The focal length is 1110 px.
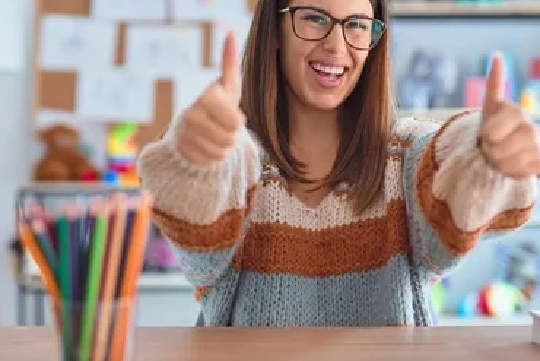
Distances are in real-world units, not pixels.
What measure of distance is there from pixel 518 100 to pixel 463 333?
3003 mm

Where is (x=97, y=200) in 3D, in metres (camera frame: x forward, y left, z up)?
(0.93, 0.14, -0.02)

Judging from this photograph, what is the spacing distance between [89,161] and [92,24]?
53 cm

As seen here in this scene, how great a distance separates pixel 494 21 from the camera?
13.9ft

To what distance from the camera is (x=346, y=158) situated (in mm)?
1670

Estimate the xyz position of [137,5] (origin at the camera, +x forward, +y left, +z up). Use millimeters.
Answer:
(4264, 505, 670)

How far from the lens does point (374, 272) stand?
5.23 ft

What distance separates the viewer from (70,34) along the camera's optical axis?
4267 millimetres

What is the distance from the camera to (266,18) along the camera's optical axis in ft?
5.52

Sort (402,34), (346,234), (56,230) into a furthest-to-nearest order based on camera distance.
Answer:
(402,34), (346,234), (56,230)

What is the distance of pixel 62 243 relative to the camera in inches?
35.8

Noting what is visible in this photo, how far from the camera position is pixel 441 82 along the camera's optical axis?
162 inches

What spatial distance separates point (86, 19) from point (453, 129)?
3.07 m

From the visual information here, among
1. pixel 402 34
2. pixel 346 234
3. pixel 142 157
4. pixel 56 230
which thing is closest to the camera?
pixel 56 230

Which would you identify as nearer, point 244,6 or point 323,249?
point 323,249

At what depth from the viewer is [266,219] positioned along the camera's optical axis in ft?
5.31

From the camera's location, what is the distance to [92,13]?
4258 millimetres

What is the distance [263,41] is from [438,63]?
8.24ft

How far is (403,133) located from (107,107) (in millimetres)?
2712

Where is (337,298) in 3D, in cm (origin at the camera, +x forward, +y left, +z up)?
(159, -10, -17)

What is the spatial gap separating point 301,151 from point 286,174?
2.5 inches

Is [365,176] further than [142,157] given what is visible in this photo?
Yes

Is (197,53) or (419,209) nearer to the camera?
(419,209)
